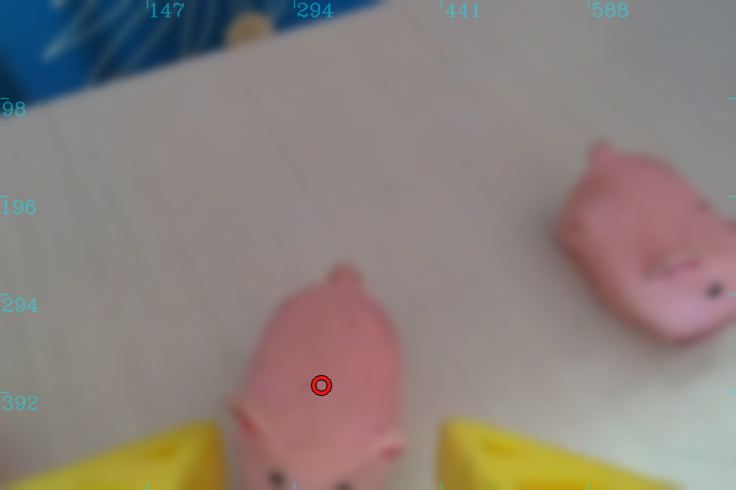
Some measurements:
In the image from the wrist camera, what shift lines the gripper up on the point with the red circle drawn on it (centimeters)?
left 0.2 centimeters and up 0.7 centimeters

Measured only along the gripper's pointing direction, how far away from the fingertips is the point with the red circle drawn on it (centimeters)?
0.8 centimeters

